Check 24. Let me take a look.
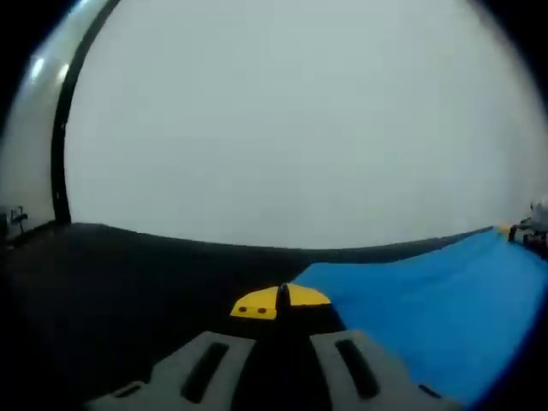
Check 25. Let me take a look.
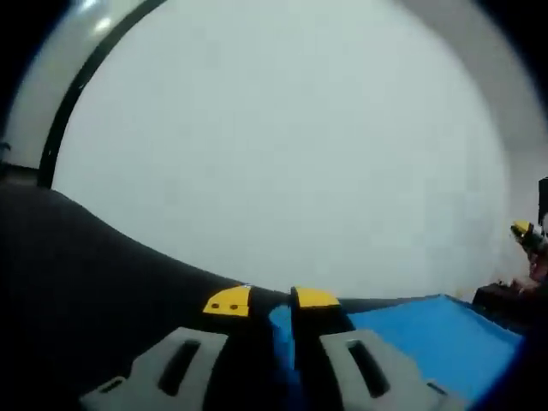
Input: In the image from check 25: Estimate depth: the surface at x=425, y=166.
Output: Approximately 305 millimeters.
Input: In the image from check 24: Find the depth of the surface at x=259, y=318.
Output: Approximately 75 millimeters.
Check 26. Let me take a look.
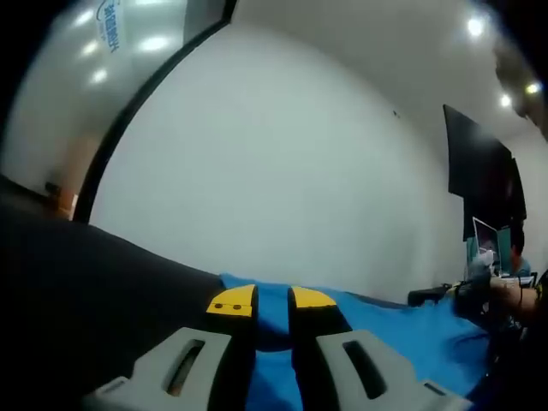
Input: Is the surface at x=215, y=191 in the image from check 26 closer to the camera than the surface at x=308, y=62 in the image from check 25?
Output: No.
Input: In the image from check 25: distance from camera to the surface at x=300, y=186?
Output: Approximately 259 millimeters.
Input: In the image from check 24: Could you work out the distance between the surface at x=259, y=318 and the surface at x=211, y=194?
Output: Approximately 189 millimeters.
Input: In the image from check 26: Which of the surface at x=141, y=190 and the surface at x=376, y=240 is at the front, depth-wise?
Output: The surface at x=141, y=190.
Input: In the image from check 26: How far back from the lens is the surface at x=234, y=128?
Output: Approximately 703 millimeters.
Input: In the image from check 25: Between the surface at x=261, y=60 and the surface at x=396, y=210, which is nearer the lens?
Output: The surface at x=261, y=60.
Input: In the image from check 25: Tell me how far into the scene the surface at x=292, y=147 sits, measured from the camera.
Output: Approximately 254 millimeters.
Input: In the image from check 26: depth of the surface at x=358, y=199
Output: Approximately 903 millimeters.
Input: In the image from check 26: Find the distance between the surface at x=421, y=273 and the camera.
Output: Approximately 1128 millimeters.
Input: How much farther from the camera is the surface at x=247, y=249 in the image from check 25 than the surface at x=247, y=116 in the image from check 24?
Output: 43 millimeters.
